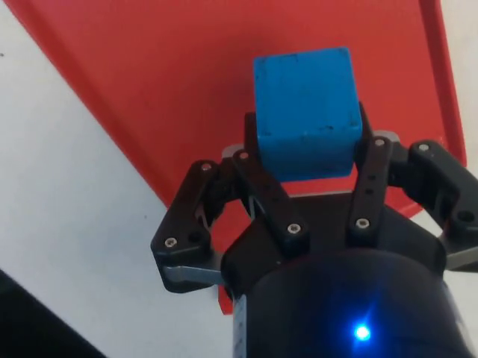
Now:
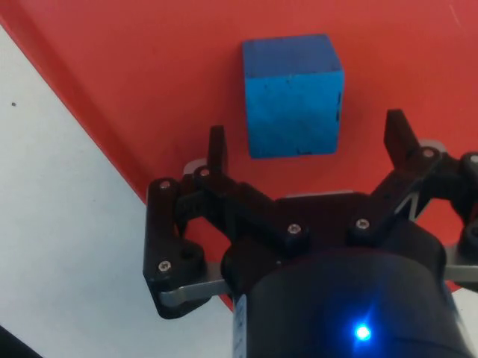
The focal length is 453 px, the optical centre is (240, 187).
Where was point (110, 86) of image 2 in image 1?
[81, 38]
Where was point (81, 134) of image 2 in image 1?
[59, 82]
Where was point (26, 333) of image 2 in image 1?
[20, 270]
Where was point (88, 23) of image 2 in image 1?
out of view
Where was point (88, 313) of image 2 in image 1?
[74, 251]
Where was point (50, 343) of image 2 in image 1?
[41, 280]
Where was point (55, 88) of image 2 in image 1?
[34, 38]
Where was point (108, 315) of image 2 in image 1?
[92, 253]
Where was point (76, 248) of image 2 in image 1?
[60, 189]
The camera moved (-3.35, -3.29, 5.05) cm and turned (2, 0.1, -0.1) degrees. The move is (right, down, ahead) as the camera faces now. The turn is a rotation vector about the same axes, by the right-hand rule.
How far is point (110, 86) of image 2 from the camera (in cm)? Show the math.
Same point in image 1: (81, 38)
Lens distortion: small
Without the rotation = (81, 38) rotated by (-2, -0.1, 0.1) degrees = (82, 55)
Shift in y = 55 - 86 = -31 px
Pixels from centre = 55 - 187 = -132 px
Depth = (focal length × move down - pixels from centre × move ahead) / shift = (453 × (-3.29) - (-132) × 5.05) / (-31) = (-1490.37 - (-666.6)) / (-31) = -823.77 / (-31) = 26.6 cm
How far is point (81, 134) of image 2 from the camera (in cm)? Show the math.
Same point in image 1: (59, 82)
Lens distortion: small
Without the rotation = (59, 82) rotated by (-2, -0.1, 0.1) degrees = (60, 98)
Shift in y = 98 - 134 = -36 px
Pixels from centre = 98 - 187 = -89 px
Depth = (focal length × move down - pixels from centre × move ahead) / shift = (453 × (-3.29) - (-89) × 5.05) / (-36) = (-1490.37 - (-449.45)) / (-36) = -1040.92 / (-36) = 28.9 cm
